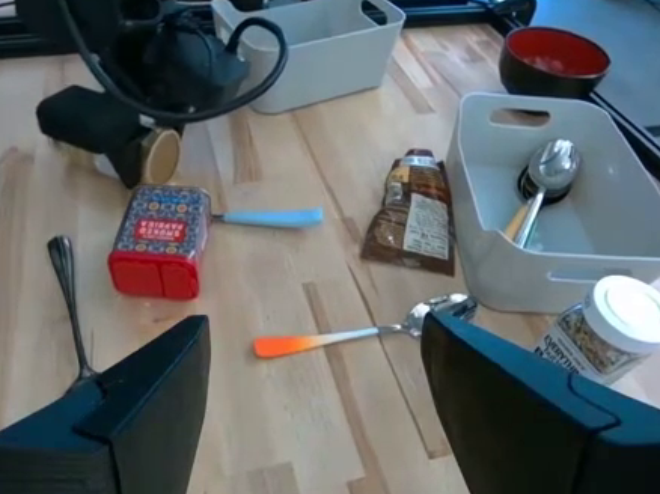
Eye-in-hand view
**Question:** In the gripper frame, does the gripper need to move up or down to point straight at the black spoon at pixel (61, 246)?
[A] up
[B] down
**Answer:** B

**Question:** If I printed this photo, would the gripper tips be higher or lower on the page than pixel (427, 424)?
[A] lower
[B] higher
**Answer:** B

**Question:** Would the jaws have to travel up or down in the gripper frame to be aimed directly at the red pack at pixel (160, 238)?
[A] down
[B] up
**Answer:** A

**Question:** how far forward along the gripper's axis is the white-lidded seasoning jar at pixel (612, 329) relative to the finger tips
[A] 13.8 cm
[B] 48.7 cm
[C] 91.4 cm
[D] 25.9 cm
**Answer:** A

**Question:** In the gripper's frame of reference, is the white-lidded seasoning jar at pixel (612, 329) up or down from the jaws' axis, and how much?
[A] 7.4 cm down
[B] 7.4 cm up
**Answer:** A

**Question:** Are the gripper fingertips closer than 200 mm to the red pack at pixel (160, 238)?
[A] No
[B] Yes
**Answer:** A

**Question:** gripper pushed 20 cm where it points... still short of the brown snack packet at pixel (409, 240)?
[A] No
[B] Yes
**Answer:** B

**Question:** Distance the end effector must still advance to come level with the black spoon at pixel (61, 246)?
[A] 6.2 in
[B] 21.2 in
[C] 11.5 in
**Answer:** C

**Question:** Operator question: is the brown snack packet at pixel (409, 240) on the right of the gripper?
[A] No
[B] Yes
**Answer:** B

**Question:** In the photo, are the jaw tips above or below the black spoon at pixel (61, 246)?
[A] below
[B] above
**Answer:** A

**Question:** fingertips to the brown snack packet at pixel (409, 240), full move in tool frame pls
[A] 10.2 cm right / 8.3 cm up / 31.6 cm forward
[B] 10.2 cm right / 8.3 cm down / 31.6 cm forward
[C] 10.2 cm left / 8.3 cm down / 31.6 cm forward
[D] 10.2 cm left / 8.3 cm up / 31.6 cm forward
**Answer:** B

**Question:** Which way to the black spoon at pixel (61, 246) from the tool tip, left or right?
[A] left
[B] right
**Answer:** A

